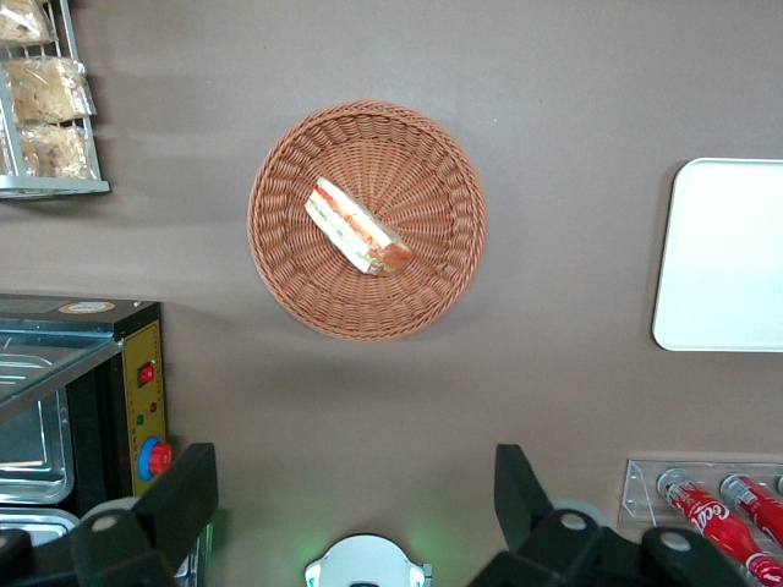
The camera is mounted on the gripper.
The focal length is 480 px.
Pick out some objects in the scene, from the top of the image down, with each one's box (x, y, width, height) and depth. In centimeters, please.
1. gray wire rack: [0, 0, 110, 199], 47.4 cm
2. packaged bread: [2, 56, 93, 69], 55.1 cm
3. brown wicker basket: [248, 100, 238, 241], 60.7 cm
4. packaged bread: [18, 125, 77, 54], 56.4 cm
5. white rectangular tray: [653, 159, 130, 193], 65.9 cm
6. packaged bread: [306, 177, 106, 99], 52.0 cm
7. black toaster oven: [0, 295, 171, 222], 54.7 cm
8. clear plastic bin: [617, 460, 166, 127], 73.7 cm
9. red soda bottle: [657, 468, 126, 119], 63.9 cm
10. red soda bottle: [719, 474, 64, 71], 69.9 cm

